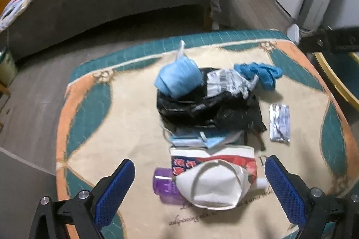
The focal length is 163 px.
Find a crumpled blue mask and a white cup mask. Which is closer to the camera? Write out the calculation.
Crumpled blue mask: pixel (177, 78), depth ≈ 18.5 cm
White cup mask: pixel (213, 188), depth ≈ 12.8 cm
Depths: 12.8 < 18.5
Closer: white cup mask
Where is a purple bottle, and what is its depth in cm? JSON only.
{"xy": [164, 185], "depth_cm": 15.5}
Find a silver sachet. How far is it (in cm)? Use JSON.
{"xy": [279, 121], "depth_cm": 21.4}
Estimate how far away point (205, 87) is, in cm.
20.6
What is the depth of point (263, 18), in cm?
83.5
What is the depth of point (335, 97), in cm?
24.7
